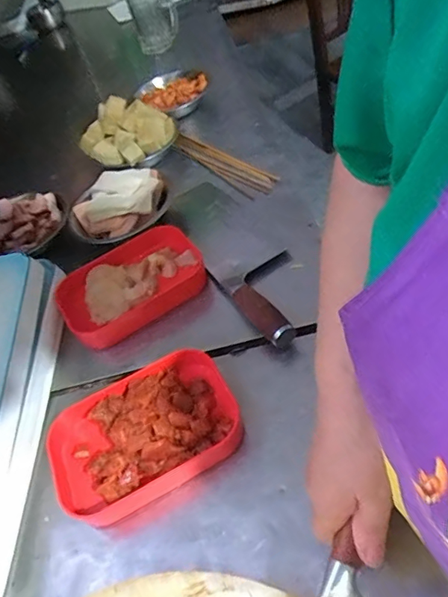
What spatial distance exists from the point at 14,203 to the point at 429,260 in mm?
755

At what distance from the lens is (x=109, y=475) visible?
0.439m

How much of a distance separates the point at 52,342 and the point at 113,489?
23.2cm

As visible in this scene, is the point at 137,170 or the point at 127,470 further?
the point at 137,170

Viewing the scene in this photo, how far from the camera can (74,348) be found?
648 millimetres

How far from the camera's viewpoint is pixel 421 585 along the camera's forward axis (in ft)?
1.204

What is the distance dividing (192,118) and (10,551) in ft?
2.457

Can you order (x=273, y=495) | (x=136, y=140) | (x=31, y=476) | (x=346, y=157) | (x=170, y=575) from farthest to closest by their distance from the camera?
1. (x=136, y=140)
2. (x=31, y=476)
3. (x=273, y=495)
4. (x=170, y=575)
5. (x=346, y=157)

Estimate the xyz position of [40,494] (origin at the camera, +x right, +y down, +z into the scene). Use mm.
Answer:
(-189, 202, 478)

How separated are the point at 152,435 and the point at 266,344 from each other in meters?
0.167

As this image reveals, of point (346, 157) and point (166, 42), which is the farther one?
point (166, 42)

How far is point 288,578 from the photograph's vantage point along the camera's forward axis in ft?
1.256

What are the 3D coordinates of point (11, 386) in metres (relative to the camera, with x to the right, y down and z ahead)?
(-0.235, 0.097, 0.513)

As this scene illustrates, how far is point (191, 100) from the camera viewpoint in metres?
0.931

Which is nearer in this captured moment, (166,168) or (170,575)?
(170,575)

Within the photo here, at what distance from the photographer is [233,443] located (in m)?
0.451

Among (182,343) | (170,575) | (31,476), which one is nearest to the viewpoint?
(170,575)

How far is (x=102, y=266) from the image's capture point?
2.104 feet

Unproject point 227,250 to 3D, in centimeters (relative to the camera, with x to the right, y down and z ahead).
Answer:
(0.5, -6.5, 63.4)

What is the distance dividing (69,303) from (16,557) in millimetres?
294

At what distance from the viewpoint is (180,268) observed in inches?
24.59

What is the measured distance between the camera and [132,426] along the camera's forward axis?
455mm

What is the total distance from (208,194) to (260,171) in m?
0.093
